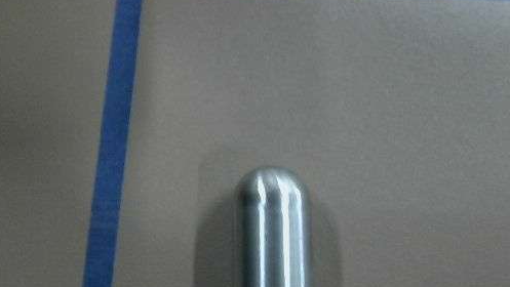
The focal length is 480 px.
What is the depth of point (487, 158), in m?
0.162
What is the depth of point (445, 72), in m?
0.168
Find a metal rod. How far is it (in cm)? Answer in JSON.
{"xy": [274, 260], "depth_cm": 14.1}
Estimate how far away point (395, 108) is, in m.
0.165
